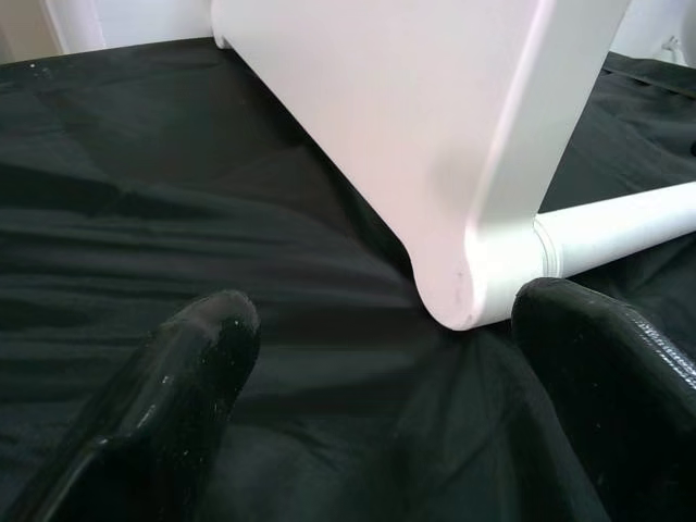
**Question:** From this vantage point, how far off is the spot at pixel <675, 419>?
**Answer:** about 58 millimetres

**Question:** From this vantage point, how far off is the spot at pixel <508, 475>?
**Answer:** about 154 millimetres

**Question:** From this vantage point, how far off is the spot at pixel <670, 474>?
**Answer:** about 59 millimetres

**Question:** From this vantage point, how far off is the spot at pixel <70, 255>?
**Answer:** about 222 millimetres

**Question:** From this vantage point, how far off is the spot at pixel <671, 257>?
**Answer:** about 260 millimetres

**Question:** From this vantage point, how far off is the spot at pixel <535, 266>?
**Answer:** about 176 millimetres

